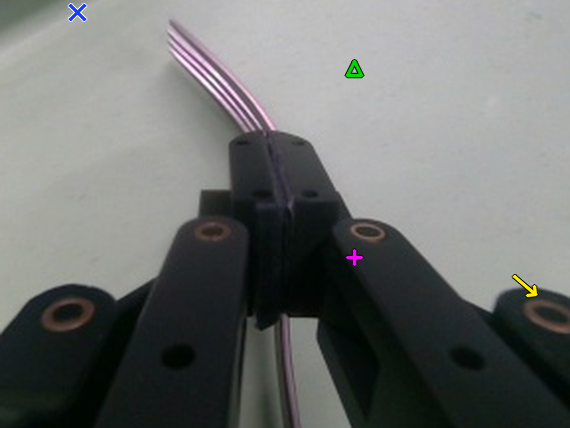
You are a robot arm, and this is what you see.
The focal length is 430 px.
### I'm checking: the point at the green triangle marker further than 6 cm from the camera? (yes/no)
yes

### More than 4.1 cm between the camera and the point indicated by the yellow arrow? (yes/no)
yes

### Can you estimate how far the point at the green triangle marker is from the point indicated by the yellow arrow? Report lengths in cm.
around 9.0 cm

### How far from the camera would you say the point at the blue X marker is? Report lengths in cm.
around 11.4 cm

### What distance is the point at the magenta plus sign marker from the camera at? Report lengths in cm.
around 7.5 cm

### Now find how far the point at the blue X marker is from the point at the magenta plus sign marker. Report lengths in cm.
around 10.4 cm

